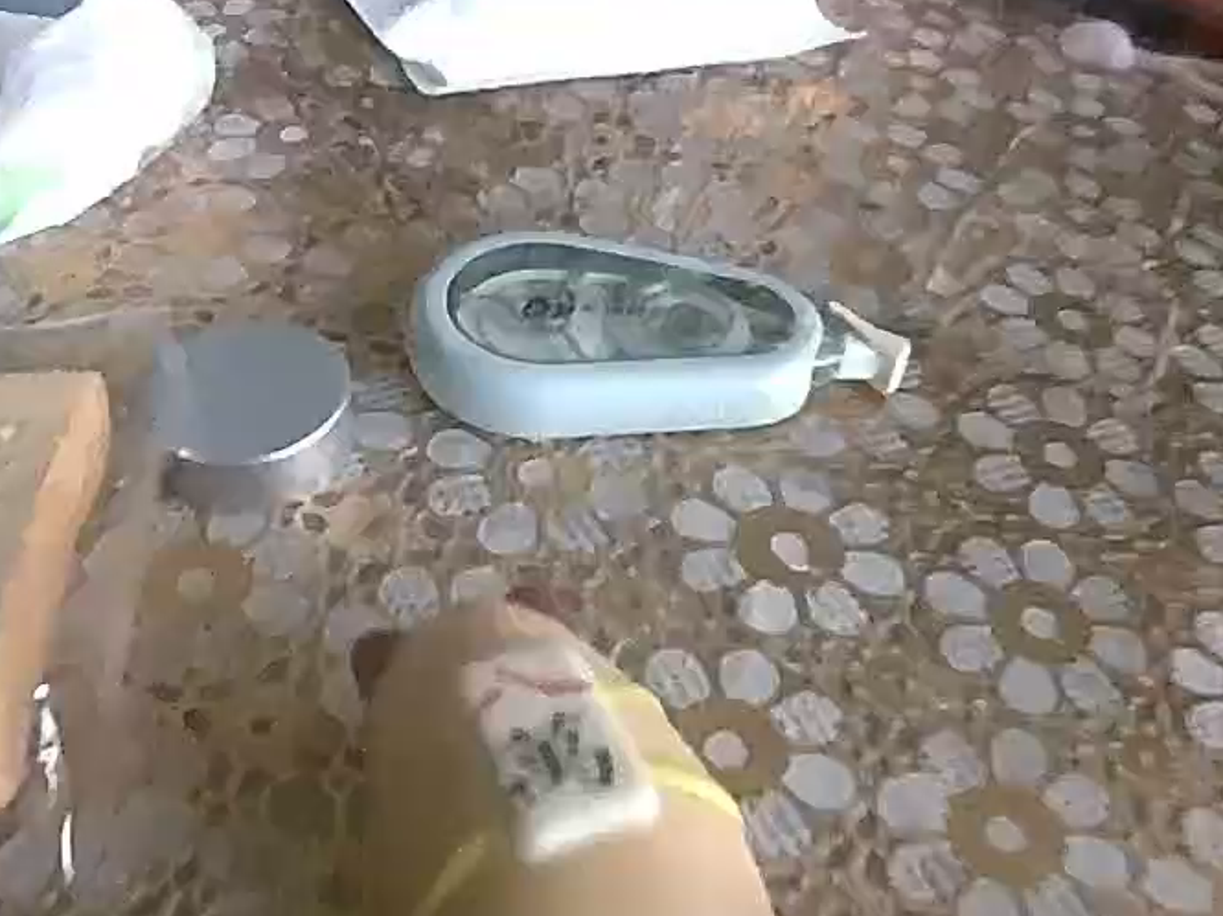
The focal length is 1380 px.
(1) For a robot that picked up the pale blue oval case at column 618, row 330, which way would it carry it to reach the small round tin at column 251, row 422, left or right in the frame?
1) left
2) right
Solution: 1) left
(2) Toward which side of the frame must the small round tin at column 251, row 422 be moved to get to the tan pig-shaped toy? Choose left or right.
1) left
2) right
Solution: 2) right
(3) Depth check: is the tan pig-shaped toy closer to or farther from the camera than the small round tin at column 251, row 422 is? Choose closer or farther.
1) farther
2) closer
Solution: 2) closer
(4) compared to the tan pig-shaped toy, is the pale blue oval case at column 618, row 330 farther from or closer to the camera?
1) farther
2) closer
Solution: 1) farther
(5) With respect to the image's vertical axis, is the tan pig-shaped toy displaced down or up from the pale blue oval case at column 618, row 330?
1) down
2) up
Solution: 1) down
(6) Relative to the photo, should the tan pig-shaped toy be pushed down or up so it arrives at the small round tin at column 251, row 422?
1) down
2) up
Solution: 2) up
